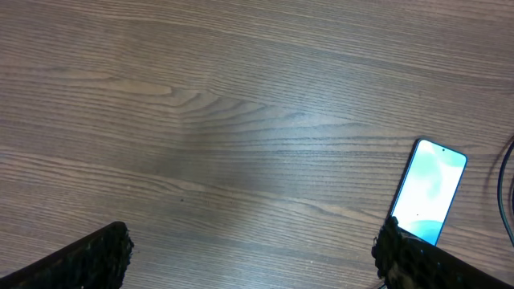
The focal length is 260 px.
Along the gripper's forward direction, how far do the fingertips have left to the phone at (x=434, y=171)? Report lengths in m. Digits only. 0.239
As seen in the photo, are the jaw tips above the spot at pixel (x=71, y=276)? yes
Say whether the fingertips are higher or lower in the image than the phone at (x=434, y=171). lower
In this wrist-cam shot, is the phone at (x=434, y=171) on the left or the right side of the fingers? right
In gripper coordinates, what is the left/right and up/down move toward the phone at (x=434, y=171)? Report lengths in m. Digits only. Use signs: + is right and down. 0.248, 0.120
